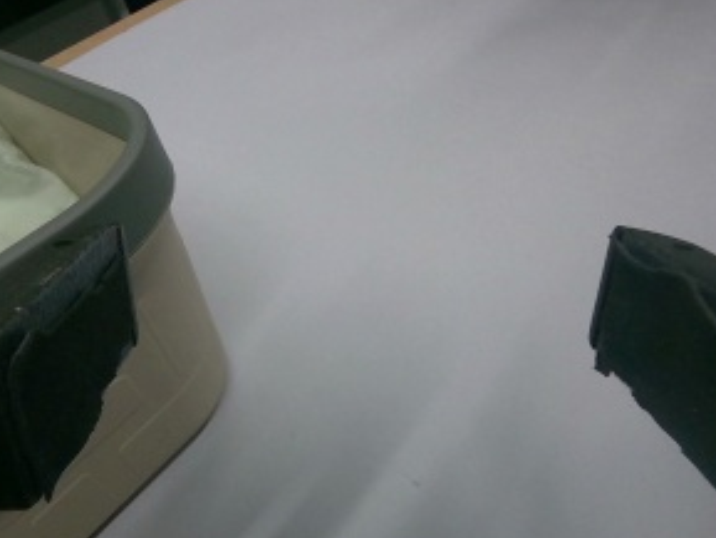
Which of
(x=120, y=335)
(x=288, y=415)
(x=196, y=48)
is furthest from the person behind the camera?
(x=196, y=48)

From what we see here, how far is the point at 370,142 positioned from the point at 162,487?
17.7cm

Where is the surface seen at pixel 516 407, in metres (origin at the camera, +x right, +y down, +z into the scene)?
(0.044, 0.039, 0.152)

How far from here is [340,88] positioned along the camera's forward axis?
0.306 m

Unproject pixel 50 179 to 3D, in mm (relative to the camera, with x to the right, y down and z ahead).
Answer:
(-118, -34, 198)

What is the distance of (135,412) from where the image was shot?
5.32 inches

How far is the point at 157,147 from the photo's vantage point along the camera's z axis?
0.120 meters

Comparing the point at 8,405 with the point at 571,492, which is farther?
the point at 571,492

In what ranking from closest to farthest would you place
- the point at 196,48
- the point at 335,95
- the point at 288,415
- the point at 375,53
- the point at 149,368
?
the point at 149,368 → the point at 288,415 → the point at 335,95 → the point at 375,53 → the point at 196,48

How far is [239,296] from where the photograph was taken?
19.9 centimetres

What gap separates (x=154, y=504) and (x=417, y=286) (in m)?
0.108

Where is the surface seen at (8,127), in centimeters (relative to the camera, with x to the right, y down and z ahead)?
(-14.0, -5.7, 20.6)

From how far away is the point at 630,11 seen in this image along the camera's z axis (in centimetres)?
32.1

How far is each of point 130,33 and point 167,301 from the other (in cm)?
39.6

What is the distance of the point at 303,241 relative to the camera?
0.216 meters

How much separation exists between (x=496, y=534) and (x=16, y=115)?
8.32 inches

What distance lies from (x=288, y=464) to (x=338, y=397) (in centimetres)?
2.5

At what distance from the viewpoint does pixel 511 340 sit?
169 mm

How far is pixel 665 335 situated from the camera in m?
0.080

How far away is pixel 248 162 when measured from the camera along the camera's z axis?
26.5 centimetres

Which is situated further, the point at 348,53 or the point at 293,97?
the point at 348,53

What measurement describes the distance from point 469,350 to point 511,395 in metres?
0.019

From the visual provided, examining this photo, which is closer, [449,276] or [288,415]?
[288,415]
